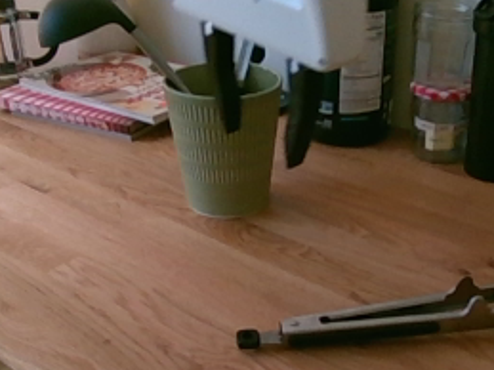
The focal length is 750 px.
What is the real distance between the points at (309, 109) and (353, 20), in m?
0.09
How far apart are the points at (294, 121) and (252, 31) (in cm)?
7.4
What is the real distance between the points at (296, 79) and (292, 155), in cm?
6.9
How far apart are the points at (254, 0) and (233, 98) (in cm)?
11.6
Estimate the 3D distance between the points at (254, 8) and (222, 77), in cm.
9.3
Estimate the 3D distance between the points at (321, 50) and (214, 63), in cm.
15.4
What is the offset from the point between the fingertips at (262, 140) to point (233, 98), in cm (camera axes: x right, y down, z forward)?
-2.5, -3.8, 1.1
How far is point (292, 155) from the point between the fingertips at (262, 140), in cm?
4.9
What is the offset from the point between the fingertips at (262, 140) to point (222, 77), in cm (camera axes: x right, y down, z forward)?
-3.4, -5.2, -0.7
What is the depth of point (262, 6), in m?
0.54
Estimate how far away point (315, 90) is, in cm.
57.3
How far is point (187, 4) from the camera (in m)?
0.62
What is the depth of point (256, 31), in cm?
55.9
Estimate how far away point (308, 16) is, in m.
0.51
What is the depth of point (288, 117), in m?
0.58
